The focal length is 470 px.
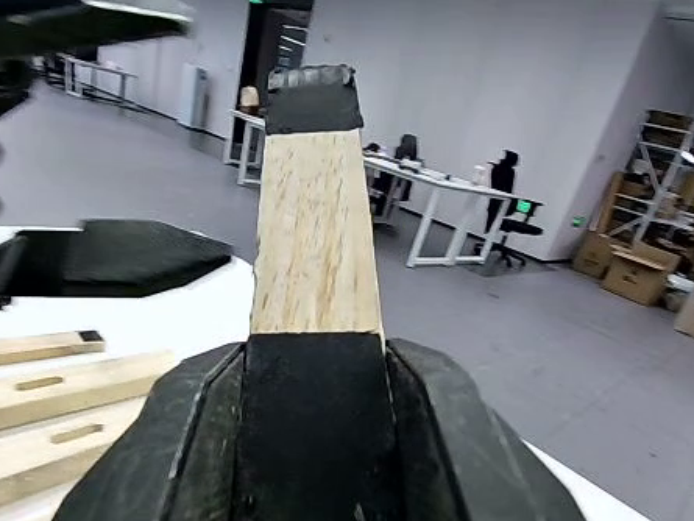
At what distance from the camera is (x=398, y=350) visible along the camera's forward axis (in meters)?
0.085

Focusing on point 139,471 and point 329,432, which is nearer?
point 139,471

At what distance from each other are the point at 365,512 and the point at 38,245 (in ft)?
0.463

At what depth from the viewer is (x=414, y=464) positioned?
68 millimetres

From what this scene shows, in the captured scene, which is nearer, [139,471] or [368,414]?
[139,471]

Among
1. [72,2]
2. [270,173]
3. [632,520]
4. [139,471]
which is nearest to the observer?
[139,471]

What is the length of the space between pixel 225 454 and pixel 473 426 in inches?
1.50

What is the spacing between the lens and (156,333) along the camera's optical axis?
1.534 ft

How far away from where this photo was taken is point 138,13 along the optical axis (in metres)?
0.099

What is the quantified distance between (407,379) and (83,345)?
15.82 inches

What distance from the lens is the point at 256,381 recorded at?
0.282ft

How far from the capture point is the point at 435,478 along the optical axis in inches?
2.28

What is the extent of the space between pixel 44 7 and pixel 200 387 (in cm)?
8.3

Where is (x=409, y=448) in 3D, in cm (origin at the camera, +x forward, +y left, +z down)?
(7.1, -1.0, 2.9)

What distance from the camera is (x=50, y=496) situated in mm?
253

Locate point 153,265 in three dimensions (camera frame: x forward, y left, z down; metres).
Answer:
(0.144, 0.059, 0.002)

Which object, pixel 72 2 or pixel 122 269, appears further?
pixel 122 269

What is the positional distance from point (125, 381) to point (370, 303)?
314mm

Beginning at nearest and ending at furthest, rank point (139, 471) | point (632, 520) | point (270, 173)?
point (139, 471) < point (270, 173) < point (632, 520)

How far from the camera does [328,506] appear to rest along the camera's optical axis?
0.070m

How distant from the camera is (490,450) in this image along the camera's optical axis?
58 mm

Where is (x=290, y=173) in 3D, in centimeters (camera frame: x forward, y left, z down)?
(12.9, 1.5, -2.3)
